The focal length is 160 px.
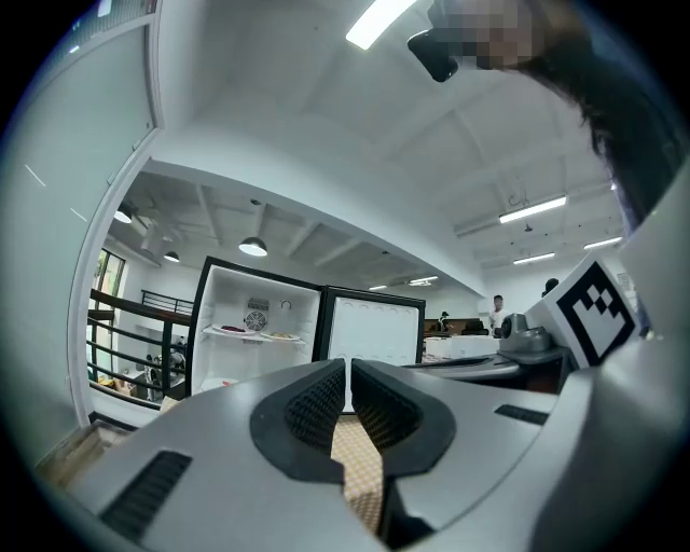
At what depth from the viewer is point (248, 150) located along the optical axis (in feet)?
4.162

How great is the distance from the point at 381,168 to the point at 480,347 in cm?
278.2

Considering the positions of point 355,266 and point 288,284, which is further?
point 355,266

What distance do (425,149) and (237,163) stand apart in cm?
261.6

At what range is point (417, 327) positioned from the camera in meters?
0.604

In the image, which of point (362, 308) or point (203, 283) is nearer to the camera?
point (203, 283)

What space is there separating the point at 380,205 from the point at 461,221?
2.564 meters

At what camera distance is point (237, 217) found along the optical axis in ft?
11.201

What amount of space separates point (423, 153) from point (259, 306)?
305.8 cm

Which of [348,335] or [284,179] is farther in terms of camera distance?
[284,179]

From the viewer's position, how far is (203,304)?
378 mm

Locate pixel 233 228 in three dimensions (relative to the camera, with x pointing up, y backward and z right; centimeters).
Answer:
(132.2, -377.0, -304.8)

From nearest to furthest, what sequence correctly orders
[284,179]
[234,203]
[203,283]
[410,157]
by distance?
[203,283] → [284,179] → [410,157] → [234,203]

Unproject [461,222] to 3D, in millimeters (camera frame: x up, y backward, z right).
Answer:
(1313, -3337, 2774)

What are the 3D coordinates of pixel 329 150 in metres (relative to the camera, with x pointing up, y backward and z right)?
(1.691, -1.842, -0.231)

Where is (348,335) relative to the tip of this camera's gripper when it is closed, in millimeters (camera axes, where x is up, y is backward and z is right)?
(-154, -442, -1)

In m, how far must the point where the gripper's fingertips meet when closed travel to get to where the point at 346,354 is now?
0.477

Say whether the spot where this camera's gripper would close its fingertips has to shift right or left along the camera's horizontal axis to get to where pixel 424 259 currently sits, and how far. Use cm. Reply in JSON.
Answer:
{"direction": "right", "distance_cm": 128.7}

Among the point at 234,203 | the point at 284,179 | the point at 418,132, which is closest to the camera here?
the point at 284,179

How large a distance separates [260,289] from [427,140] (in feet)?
9.688

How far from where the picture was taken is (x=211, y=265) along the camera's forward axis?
0.407 meters

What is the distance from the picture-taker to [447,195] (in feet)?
9.060

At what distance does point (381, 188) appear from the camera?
2.260 meters

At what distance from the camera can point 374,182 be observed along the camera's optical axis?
2.202 meters

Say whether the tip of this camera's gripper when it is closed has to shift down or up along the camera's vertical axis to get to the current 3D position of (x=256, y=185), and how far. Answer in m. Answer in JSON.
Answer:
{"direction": "up", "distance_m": 0.888}

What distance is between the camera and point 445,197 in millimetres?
2826

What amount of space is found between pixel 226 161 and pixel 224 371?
171.9 centimetres
